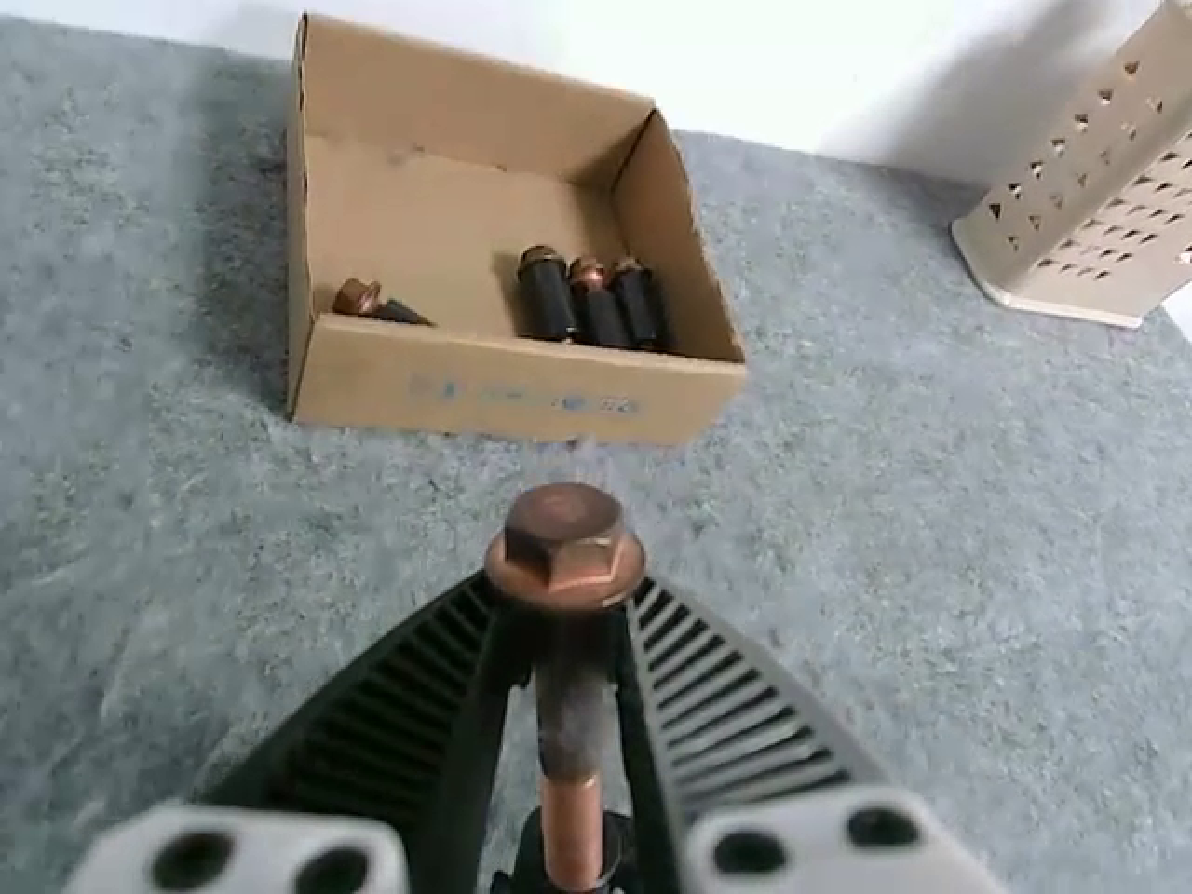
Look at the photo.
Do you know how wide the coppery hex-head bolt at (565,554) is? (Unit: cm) About 2.2 centimeters.
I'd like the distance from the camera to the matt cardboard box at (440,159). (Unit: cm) About 38.1 centimeters from the camera.
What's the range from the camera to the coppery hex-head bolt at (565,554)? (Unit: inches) Depth: 4.4 inches.
